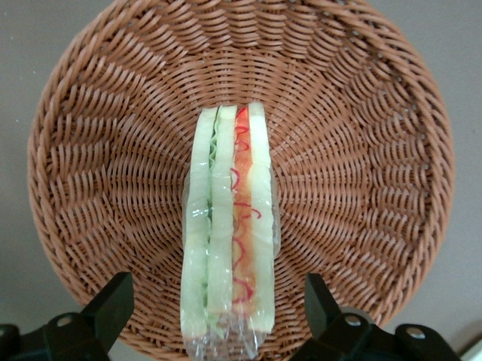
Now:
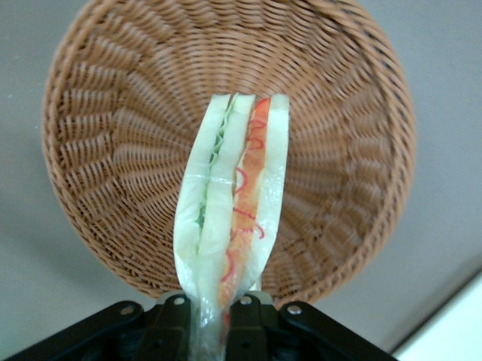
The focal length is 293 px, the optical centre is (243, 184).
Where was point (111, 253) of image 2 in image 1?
[85, 284]
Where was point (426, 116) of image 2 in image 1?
hidden
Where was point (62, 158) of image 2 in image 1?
[50, 161]
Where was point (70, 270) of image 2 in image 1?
[18, 298]
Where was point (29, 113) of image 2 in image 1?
[12, 104]
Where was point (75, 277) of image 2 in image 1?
[23, 308]
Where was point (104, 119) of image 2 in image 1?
[108, 124]
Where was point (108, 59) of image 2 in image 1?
[131, 60]
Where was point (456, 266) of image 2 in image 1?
[455, 331]
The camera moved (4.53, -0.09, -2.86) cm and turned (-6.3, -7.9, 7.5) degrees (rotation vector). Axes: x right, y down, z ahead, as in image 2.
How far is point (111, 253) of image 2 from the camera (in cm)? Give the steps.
Match in image 1: (85, 284)
Lens distortion: small
Without the rotation = (85, 284) rotated by (6.3, 7.9, -7.5) degrees = (149, 260)
Shift in x = 149 − 111 = 38 px
Pixels from centre = 149 − 243 = -94 px
Depth = (focal length × move right − pixels from centre × move ahead) ÷ shift = (293 × 4.53 − (-94) × (-2.86)) ÷ 38 = (1327.29 − 268.84) ÷ 38 = 1058.45 ÷ 38 = 27.9 cm
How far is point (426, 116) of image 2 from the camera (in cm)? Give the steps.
Match in image 1: hidden, so can't triangulate
Estimated depth ≈ 25.3 cm
